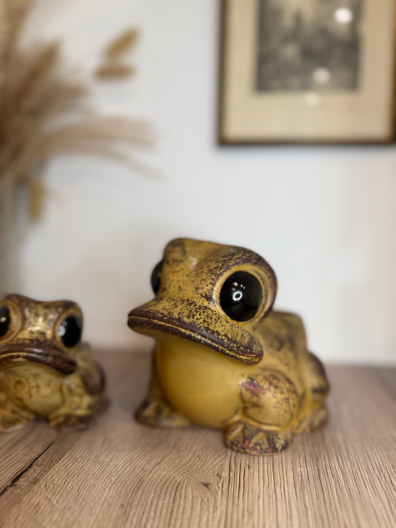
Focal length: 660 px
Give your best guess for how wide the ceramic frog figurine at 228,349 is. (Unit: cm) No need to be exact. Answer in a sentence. From the image, the width of the ceramic frog figurine at 228,349 is estimated at 12 centimetres.
